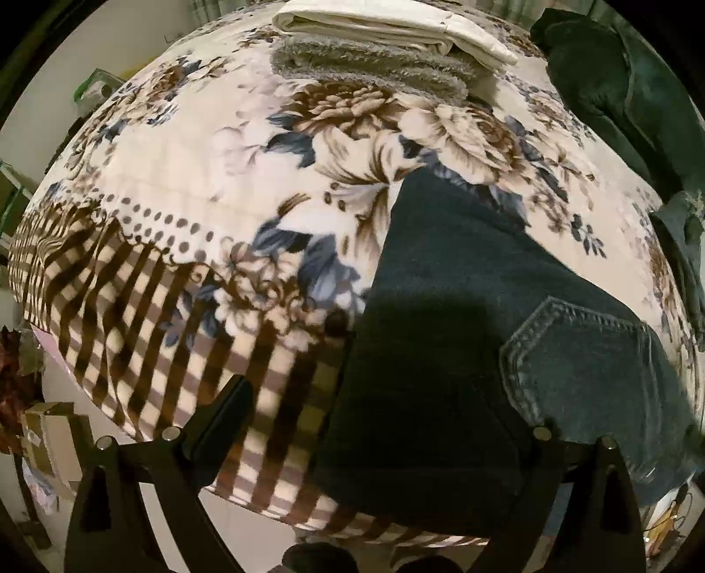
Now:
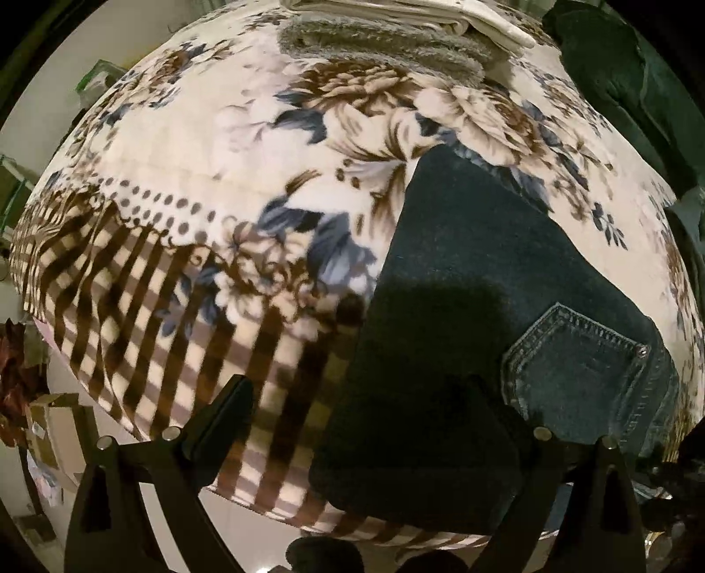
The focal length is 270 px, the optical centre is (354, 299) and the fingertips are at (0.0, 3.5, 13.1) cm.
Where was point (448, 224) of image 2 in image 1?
[431, 241]
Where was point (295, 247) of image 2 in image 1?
[287, 267]
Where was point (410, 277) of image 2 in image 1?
[399, 291]
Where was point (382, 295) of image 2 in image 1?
[372, 308]
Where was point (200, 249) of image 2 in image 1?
[200, 267]
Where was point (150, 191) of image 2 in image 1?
[150, 210]
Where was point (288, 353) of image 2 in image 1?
[281, 362]
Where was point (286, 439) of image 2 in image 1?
[280, 440]
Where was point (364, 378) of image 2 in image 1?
[355, 380]
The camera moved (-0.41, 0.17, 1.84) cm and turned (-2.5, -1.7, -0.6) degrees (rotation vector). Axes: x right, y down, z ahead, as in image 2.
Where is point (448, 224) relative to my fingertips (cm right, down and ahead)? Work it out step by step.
Same point in image 1: (431, 241)
Lens distortion: too large to triangulate
Estimated depth ~ 16.4 cm
Right of the camera ~ 6.1 cm
Down from the camera ~ -4.9 cm
Offset = (right, down, depth) - fingertips = (6.1, -4.9, 16.4) - (0.0, 3.5, 13.1) = (6.1, -8.4, 3.3) cm
Would the fingertips close on that exact spot? no
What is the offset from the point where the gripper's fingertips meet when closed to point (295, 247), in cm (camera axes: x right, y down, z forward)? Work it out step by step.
Same point in image 1: (287, 267)
Lens distortion: small
Without the rotation = (287, 267) rotated by (2.5, 1.7, 0.6) degrees = (295, 255)
Shift in y = 255 - 247 = 8 px, too small to triangulate
Estimated depth ~ 17.0 cm
Right of the camera = (x - centre x) * depth / focal length = (295 - 354) * 17.0 / 270 = -3.7 cm
Down from the camera = (y - centre y) * depth / focal length = (247 - 299) * 17.0 / 270 = -3.3 cm
Offset = (right, down, depth) - fingertips = (-3.7, -3.3, 17.0) - (0.0, 3.5, 13.1) = (-3.7, -6.8, 3.9) cm
Would the fingertips close on that exact spot? no
